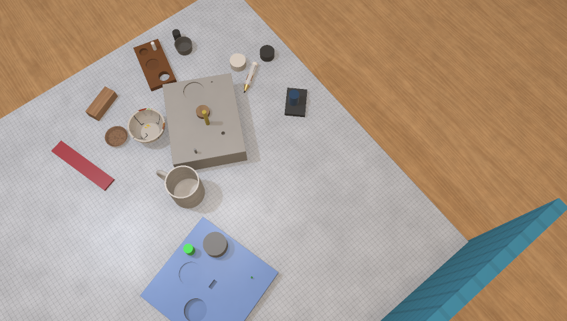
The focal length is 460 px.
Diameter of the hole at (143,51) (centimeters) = 2.3
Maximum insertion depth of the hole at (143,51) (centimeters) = 0.9
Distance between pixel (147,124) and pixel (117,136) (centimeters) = 7.6
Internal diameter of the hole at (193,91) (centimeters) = 4.9
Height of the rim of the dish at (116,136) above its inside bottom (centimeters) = 0.8
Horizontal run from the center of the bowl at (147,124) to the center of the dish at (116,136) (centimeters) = 7.9
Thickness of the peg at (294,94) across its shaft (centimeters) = 2.5
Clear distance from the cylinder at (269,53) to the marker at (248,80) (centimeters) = 1.9
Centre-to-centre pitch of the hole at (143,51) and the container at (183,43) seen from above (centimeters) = 10.2
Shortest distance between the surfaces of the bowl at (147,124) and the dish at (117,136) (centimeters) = 1.9
